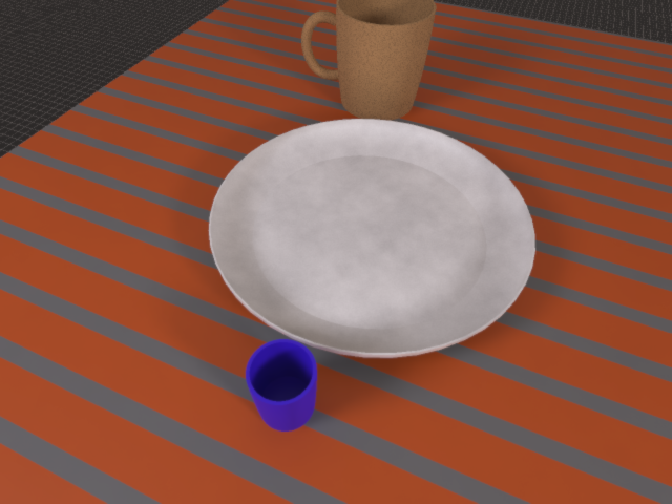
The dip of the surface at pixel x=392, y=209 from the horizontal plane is 0°.
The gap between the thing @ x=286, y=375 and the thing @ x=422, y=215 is 1.2 centimeters.
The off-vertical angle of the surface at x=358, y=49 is 2°.
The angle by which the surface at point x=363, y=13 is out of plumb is 2°.
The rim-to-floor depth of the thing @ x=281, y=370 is 3.9 centimeters.
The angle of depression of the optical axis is 50°.
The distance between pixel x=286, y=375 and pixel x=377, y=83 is 28.0 centimeters.
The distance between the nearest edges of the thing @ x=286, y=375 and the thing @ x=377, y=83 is 27.3 centimeters.
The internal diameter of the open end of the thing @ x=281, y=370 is 3.3 centimeters.
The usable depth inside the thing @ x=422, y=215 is 2.0 centimeters.
